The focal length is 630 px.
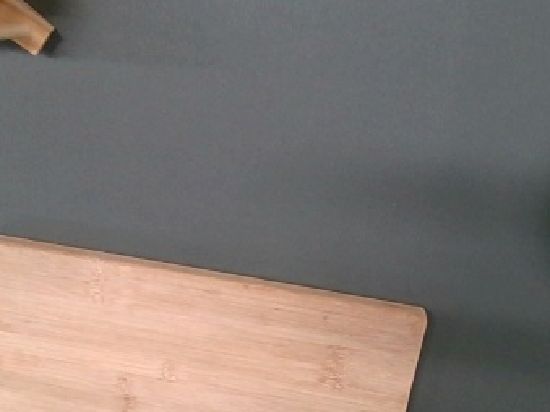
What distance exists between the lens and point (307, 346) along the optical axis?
44.6cm

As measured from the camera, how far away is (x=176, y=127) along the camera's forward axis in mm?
432

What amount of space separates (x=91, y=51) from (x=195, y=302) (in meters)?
0.185

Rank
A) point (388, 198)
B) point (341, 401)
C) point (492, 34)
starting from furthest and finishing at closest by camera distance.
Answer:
point (341, 401) → point (388, 198) → point (492, 34)

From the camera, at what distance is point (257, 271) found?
45.1 centimetres

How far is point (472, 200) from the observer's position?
1.371 ft

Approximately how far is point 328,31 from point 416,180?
11.0 centimetres

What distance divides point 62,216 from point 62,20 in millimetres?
136

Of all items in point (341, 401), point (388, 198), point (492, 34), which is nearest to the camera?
point (492, 34)

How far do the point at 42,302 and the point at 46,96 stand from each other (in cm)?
15.2

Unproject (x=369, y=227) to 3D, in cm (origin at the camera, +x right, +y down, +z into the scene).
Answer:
(6.4, 1.6, 43.2)

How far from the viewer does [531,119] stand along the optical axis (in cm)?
39.9

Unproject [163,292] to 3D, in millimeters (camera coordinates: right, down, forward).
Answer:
(-81, 63, 451)

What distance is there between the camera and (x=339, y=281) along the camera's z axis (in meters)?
0.445

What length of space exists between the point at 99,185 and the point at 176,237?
0.215 ft

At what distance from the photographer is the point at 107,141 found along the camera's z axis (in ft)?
1.446

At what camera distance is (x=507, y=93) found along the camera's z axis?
1.305ft

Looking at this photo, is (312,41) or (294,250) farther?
(294,250)

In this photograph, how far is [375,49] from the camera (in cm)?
40.1

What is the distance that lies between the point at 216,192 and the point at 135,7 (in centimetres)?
13.0

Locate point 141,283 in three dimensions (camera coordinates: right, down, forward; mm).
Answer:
(-96, 56, 451)

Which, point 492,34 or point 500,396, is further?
point 500,396

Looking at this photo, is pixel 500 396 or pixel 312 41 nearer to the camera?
pixel 312 41
